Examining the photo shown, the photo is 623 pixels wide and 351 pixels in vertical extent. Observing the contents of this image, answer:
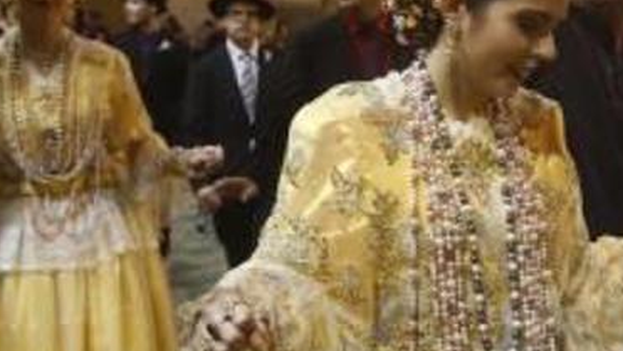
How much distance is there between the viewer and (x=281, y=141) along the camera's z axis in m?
4.24

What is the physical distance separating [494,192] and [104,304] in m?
2.11

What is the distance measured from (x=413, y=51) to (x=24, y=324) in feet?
6.71

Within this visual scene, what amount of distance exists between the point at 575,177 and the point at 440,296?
0.46 m

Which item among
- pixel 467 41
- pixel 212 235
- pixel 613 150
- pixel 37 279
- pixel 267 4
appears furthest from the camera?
pixel 212 235

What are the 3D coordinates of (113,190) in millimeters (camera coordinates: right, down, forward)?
(-702, 55, 4195)

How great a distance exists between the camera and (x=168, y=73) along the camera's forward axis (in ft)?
25.7

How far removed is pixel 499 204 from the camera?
7.32 feet

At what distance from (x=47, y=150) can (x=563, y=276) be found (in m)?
2.23

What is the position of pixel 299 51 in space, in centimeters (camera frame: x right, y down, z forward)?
(-4, -45, 413)

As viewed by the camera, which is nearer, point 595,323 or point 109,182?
point 595,323

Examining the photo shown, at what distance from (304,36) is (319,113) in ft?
6.38

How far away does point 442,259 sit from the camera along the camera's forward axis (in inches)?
86.0

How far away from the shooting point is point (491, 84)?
220 cm

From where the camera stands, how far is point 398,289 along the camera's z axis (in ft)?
7.17

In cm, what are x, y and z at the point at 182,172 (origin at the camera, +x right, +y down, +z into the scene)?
(-48, -1, 434)

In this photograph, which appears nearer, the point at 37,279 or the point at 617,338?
the point at 617,338

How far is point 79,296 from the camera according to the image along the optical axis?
398 centimetres

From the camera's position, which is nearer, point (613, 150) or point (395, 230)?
point (395, 230)

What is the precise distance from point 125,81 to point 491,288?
7.80ft

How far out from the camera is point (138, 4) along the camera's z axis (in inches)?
321

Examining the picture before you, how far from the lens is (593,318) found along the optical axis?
235cm

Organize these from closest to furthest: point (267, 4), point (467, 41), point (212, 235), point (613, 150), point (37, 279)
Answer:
point (467, 41), point (613, 150), point (37, 279), point (267, 4), point (212, 235)
